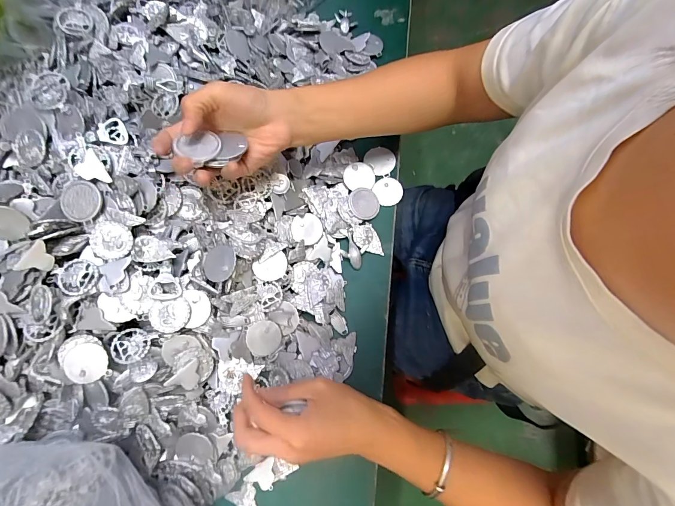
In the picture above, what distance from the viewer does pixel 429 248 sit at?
0.51 m

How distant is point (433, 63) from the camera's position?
0.36 metres

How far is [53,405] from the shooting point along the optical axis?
0.34 m

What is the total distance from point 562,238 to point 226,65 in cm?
43.4

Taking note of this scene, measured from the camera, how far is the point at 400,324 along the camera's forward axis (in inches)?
19.56

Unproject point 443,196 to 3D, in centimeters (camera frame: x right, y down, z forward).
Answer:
(17.6, -9.4, 56.4)

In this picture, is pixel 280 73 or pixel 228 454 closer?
pixel 228 454

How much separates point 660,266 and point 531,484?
0.25 metres

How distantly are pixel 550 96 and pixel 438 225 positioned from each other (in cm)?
28.0

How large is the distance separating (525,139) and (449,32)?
1.59m

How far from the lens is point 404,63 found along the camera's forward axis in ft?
1.19

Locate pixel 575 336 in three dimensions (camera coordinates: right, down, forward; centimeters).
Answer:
(14.9, 5.2, 21.2)

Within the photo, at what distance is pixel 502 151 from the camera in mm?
287

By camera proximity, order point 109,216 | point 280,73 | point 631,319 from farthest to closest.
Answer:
point 280,73, point 109,216, point 631,319

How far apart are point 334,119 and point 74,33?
12.44 inches

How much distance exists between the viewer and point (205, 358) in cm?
35.0

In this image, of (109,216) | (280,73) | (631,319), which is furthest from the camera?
(280,73)

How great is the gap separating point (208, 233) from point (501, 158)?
29.7 cm

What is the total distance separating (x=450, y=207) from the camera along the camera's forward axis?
0.54m

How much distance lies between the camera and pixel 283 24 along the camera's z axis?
1.604 ft

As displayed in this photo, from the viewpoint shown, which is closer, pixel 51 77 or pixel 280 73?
pixel 51 77

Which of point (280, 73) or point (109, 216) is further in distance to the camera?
point (280, 73)

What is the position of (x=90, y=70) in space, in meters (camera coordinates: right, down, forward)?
(-0.270, -0.200, 0.373)
